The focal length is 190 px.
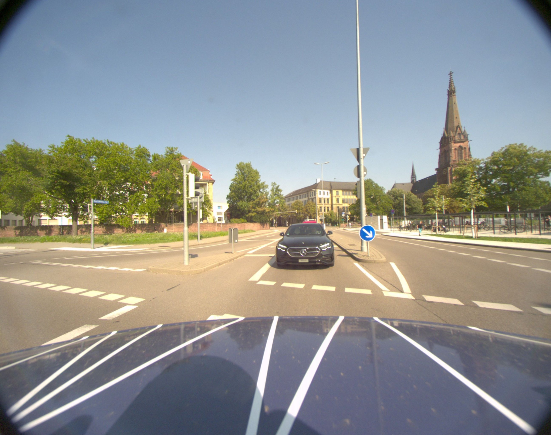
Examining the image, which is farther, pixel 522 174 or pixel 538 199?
pixel 522 174

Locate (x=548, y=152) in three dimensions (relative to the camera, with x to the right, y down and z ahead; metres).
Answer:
(64.25, -15.77, 45.66)

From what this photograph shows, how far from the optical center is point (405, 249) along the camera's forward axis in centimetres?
1066

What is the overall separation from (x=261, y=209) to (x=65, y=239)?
42605mm

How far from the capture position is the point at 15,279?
6411 mm

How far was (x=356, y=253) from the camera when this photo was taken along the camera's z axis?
28.6 feet

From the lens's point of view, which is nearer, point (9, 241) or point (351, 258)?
point (351, 258)

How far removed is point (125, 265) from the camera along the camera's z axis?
853 cm

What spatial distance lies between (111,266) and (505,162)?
251ft

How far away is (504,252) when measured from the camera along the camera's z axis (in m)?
9.19

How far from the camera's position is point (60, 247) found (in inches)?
599

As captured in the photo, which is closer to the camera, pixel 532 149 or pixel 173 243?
pixel 173 243

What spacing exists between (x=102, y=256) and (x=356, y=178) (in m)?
14.4

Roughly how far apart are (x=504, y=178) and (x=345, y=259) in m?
68.0

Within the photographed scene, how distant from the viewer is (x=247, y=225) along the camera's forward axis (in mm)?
52887

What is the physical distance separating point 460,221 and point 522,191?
2180 centimetres

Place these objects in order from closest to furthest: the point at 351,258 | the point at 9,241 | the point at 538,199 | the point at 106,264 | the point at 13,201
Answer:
the point at 351,258 < the point at 106,264 < the point at 9,241 < the point at 13,201 < the point at 538,199

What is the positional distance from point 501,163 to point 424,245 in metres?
63.6

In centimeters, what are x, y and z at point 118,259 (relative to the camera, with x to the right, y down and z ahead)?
(-827, 207, 1009)

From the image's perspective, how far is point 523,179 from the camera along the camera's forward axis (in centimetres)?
4559

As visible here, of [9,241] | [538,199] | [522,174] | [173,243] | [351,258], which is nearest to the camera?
[351,258]

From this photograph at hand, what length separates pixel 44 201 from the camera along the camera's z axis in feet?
109

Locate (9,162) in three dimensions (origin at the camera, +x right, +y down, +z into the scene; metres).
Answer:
(-48.46, -10.29, 35.03)
